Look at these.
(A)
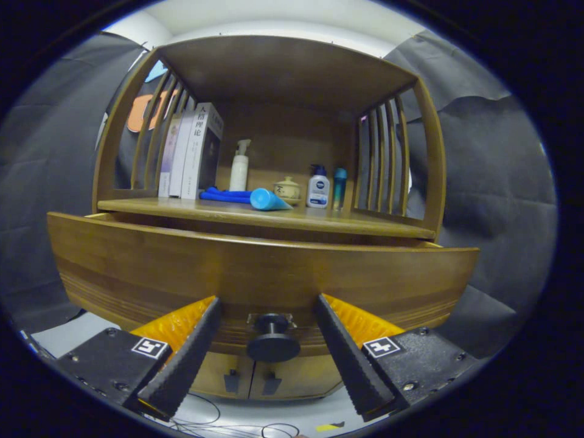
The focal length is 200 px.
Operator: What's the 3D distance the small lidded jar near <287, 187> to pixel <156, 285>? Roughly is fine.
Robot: roughly 40 cm
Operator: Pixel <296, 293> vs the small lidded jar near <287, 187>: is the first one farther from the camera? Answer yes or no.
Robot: no
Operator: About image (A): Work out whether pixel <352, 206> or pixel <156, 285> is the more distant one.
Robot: pixel <352, 206>
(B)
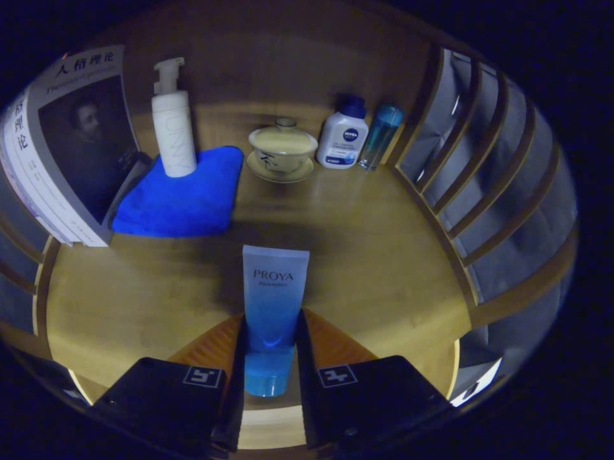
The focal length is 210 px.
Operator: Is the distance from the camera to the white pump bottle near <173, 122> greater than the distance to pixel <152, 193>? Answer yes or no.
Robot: no
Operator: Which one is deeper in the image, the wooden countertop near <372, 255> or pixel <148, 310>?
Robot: the wooden countertop near <372, 255>
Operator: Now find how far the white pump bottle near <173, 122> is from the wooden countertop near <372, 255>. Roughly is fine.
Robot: roughly 26 cm
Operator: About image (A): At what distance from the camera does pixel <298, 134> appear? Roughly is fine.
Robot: roughly 52 cm
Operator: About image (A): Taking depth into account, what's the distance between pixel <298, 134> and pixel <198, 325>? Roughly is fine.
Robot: roughly 56 cm
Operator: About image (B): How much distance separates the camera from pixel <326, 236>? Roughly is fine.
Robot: roughly 21 cm
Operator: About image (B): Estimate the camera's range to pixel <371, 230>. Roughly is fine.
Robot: roughly 23 cm
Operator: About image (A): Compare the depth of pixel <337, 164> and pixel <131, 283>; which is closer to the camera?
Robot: pixel <131, 283>
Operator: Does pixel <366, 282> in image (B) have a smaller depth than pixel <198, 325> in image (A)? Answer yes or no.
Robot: no
